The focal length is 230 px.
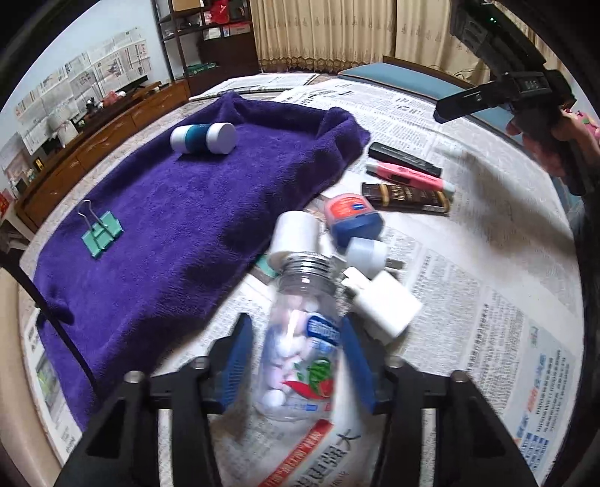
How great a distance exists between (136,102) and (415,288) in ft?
7.342

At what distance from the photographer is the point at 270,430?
0.097 metres

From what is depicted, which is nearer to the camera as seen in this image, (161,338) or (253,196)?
(161,338)

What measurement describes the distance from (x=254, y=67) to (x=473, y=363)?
310.1cm

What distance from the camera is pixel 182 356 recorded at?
12.0 cm

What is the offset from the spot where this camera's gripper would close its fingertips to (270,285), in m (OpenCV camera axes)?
(-0.016, -0.020, 0.013)

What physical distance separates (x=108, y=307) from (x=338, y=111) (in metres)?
0.277

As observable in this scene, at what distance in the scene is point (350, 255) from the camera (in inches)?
5.08

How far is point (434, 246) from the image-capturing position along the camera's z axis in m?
0.151

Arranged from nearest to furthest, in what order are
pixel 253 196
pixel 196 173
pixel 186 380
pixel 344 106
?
pixel 186 380 → pixel 253 196 → pixel 196 173 → pixel 344 106

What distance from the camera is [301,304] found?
106 millimetres

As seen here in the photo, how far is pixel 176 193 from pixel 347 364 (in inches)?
8.10

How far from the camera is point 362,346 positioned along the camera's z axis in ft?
0.287

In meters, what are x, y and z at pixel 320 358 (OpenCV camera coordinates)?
(0.010, 0.042, 0.092)

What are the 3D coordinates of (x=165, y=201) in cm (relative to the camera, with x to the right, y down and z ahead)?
(-12.6, -5.7, 19.2)

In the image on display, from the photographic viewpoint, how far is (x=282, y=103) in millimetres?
228

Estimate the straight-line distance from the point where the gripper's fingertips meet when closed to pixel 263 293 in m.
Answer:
0.027

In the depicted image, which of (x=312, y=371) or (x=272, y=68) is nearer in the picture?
(x=312, y=371)

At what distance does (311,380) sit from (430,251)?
12.5cm

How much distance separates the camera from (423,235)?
15.7cm

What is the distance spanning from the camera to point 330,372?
94mm

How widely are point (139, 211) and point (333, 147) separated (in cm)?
19.5

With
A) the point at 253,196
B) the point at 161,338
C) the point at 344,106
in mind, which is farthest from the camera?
the point at 344,106

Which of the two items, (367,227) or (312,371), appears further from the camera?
(367,227)

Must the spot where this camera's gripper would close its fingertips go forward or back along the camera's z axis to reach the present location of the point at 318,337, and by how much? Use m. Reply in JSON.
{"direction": "back", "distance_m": 0.034}

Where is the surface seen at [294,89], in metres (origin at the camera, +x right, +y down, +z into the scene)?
(-0.003, -0.325, 0.350)

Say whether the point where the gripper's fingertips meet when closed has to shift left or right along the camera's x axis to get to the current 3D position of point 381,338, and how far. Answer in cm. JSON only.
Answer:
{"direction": "right", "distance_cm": 4.3}
